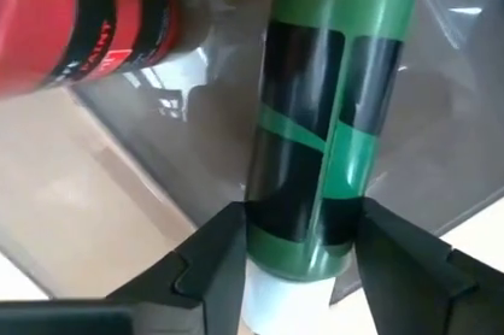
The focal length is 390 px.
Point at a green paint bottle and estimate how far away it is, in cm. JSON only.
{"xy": [321, 147], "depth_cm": 9.0}
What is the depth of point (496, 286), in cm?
6.0
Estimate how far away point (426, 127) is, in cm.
12.7
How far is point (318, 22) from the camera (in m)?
0.083
